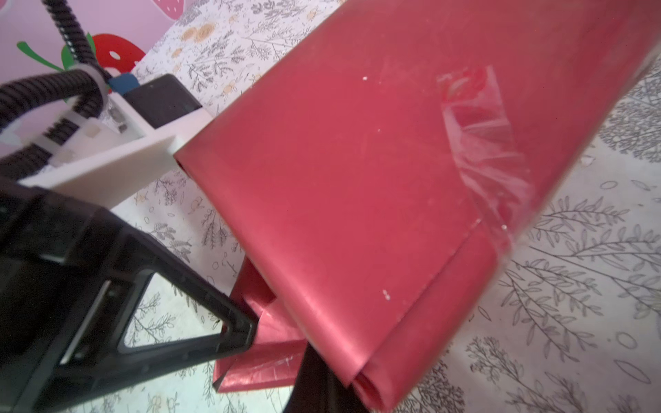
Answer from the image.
1. What's the length of the vector from the surface at <414, 124> to the paper @ <357, 179> (mm)? A rough figure will do.
31 mm.
2. What's the length of the vector from the surface at <255, 100> to the surface at <334, 256> (mm)? A rough figure will do.
82 mm.
3. What's the length of the vector from the surface at <570, 17> to the surface at <371, 143> (mm)? A rough figure will do.
101 mm.
4. What's the length of the vector from the surface at <94, 208> to the surface at <310, 247> (mm)? A rough figure will do.
76 mm.
5. Check whether the distance from the camera to the paper @ <357, 179> exceeds 60 mm. Reply YES or NO.
YES.
